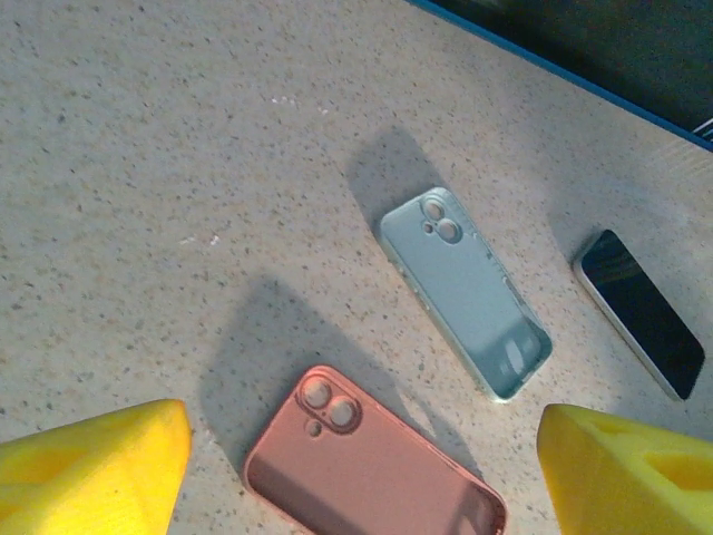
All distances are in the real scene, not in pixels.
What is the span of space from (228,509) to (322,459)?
51mm

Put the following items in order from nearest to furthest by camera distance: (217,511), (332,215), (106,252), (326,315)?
(217,511), (106,252), (326,315), (332,215)

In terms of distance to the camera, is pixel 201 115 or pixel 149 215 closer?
pixel 149 215

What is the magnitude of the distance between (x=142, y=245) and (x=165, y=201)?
31 mm

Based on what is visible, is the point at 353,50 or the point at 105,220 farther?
the point at 353,50

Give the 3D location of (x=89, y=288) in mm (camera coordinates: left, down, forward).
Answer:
(135, 11, 218)

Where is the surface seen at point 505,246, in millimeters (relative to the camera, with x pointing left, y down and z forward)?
(-119, -16, 345)

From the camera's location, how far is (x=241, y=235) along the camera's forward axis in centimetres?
26.1

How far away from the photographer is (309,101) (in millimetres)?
321

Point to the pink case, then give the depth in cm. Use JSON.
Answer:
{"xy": [373, 468], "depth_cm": 23.8}

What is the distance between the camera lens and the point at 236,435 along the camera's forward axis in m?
0.220

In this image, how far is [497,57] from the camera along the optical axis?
17.50 inches

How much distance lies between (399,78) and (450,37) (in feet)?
0.330

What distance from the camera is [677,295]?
41.5 cm

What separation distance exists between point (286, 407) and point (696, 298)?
425 millimetres

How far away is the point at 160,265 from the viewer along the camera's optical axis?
23.6 centimetres

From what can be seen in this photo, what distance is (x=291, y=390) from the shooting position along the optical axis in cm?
23.1

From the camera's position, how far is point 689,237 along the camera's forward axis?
18.19 inches
